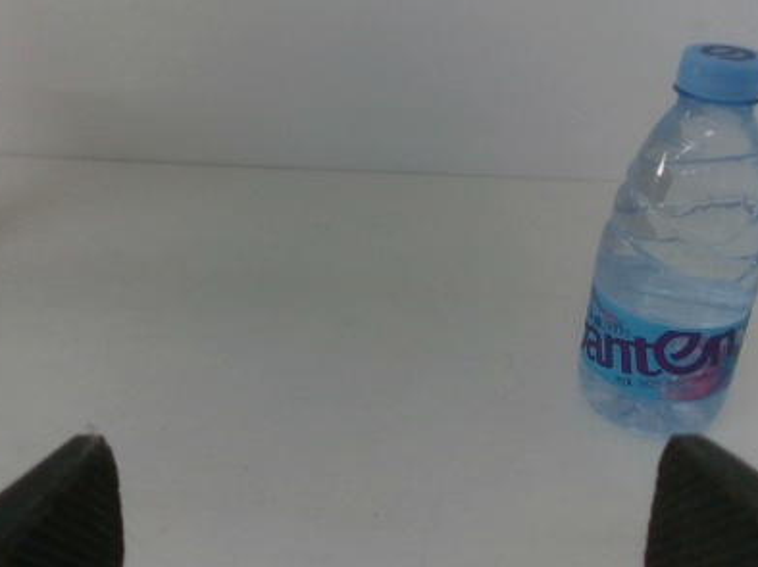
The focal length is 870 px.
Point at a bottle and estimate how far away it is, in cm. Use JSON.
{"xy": [683, 237], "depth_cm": 34.6}
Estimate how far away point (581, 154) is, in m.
0.63
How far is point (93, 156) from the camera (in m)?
0.65
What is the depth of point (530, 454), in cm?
37.1
